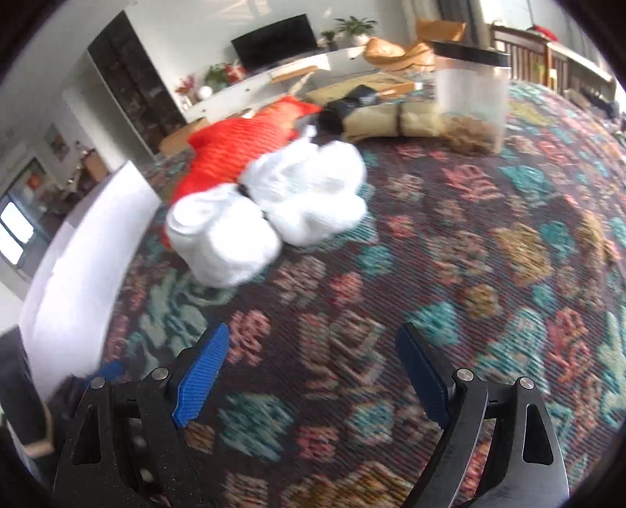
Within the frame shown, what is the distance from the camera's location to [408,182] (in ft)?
0.65

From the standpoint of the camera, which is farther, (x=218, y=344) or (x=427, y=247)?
(x=427, y=247)

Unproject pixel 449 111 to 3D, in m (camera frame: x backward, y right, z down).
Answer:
(-0.185, 0.145, -0.153)

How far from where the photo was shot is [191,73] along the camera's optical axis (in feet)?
6.54

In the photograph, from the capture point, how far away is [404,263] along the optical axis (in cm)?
15.4

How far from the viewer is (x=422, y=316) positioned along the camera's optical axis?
0.13m

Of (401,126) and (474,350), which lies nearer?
(474,350)

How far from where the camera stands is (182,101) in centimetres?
221.1

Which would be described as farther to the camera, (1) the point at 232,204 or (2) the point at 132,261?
(2) the point at 132,261

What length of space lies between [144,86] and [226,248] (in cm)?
344.1

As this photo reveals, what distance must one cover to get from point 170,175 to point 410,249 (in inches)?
18.79

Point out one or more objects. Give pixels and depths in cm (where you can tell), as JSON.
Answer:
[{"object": "patterned woven cloth", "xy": [430, 242], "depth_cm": 15.6}, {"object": "white fluffy plush", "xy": [270, 207], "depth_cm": 15.6}, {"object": "clear plastic container", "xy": [470, 98]}, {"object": "plush fish", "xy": [239, 149], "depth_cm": 20.0}]

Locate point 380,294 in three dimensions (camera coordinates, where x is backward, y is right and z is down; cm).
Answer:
(-14.7, 4.5, 2.3)

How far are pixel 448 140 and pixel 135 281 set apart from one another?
404mm

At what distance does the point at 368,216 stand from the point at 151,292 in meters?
0.23

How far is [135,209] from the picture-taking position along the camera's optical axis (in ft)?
0.98

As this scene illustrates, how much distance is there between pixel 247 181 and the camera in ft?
0.54

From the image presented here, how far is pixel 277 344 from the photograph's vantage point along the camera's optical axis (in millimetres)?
150
